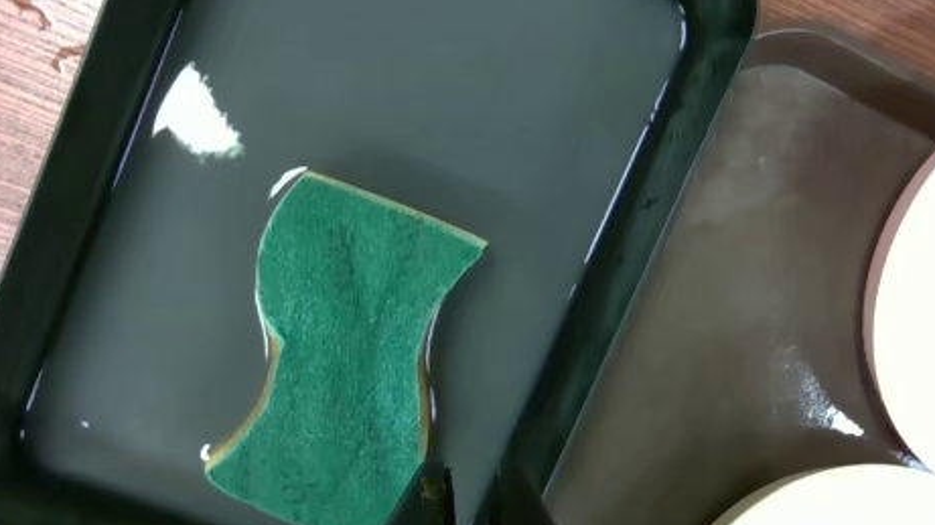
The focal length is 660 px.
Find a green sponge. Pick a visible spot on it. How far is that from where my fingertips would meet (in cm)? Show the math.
Where the fingertips would meet: at (468, 493), depth: about 9.5 cm
Green sponge: at (364, 260), depth: about 21.7 cm
Ahead = object depth - fingertip depth = 21.7 - 9.5 = 12.2 cm
Right of the fingertips: about -3.5 cm
Down from the fingertips: about -3.4 cm
Distance = sqrt(ahead^2 + right^2 + down^2) = sqrt(12.2^2 + (-3.5)^2 + (-3.4)^2) = 13.1 cm
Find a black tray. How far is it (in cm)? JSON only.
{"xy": [49, 489], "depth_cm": 23.6}
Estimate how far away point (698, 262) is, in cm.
26.2
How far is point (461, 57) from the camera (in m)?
0.24
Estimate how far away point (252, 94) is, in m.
0.23
